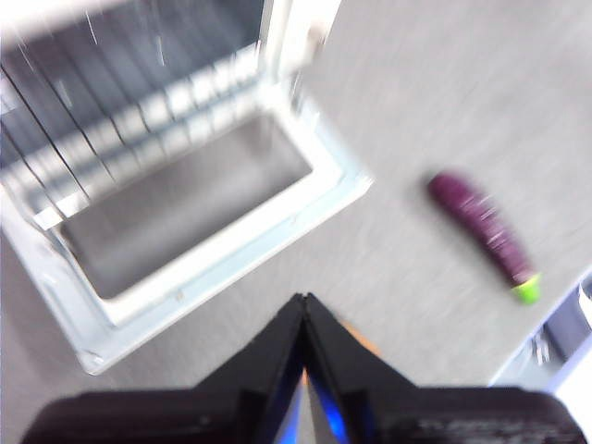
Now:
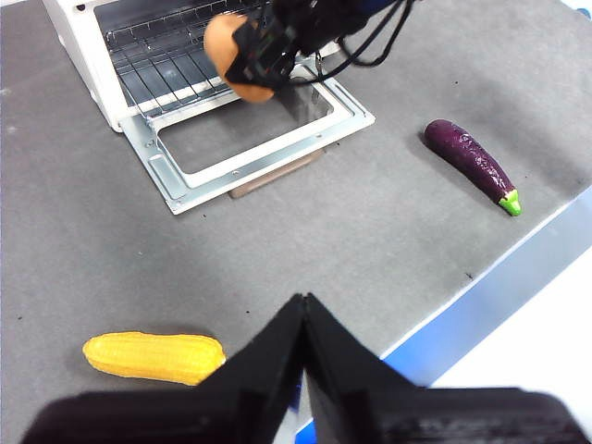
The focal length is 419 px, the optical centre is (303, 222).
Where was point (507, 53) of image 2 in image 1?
[531, 51]
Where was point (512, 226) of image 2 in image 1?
[525, 316]
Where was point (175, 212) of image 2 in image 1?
[92, 373]
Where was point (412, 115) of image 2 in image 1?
[412, 154]
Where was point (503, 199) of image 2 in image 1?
[520, 286]
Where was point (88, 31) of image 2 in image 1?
out of view
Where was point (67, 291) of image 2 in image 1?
out of view
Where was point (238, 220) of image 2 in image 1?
[186, 336]
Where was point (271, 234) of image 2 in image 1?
hidden
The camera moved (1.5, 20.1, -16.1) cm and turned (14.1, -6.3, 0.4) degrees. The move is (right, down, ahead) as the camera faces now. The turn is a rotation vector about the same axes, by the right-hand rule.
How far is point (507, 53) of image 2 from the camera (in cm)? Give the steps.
In image 1: (531, 51)
Lens distortion: small
Corrected for the turn = (531, 51) rotated by (-14.1, 6.3, -0.4) degrees = (575, 154)
Parallax in y = 154 − 53 = 101 px
Pixels from centre = 154 − 222 = -68 px
Depth = (focal length × move down − pixels from centre × move ahead) ÷ parallax = (419 × 20.1 − (-68) × (-16.1)) ÷ 101 = (8421.9 − 1094.8) ÷ 101 = 7327.1 ÷ 101 = 72.5 cm
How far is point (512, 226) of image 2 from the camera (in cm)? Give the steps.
In image 1: (525, 316)
Lens distortion: small
Corrected for the turn = (525, 316) rotated by (-14.1, 6.3, -0.4) degrees = (615, 443)
Parallax in y = 443 − 226 = 217 px
Pixels from centre = 443 − 222 = 221 px
Depth = (focal length × move down − pixels from centre × move ahead) ÷ parallax = (419 × 20.1 − 221 × (-16.1)) ÷ 217 = (8421.9 − (-3558.1)) ÷ 217 = 11980 ÷ 217 = 55.2 cm
